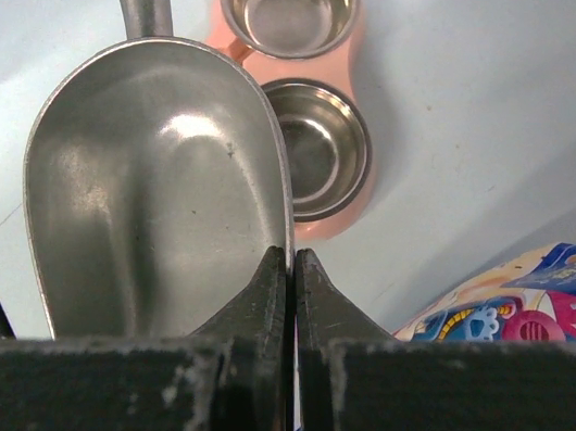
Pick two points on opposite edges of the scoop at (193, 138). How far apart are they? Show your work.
Physical size ≈ 7.4 cm
Endpoints: (29, 138), (282, 138)
Apparent size = 282 - 29 = 253 px
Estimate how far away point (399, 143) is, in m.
0.480
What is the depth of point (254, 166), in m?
0.153
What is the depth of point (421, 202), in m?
0.469
